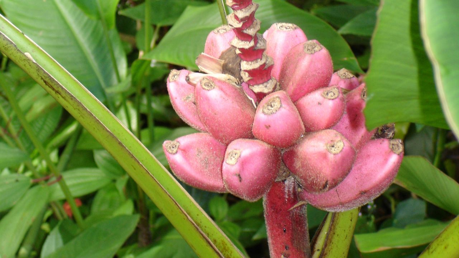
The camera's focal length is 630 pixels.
By my estimate, the green leaf @ x=80, y=182 is 68.5 cm from the camera.
By my estimate, pixel x=217, y=146 is 40.7 cm from the camera.
The camera is separated from the pink banana @ x=362, y=177 by 39.5 cm.
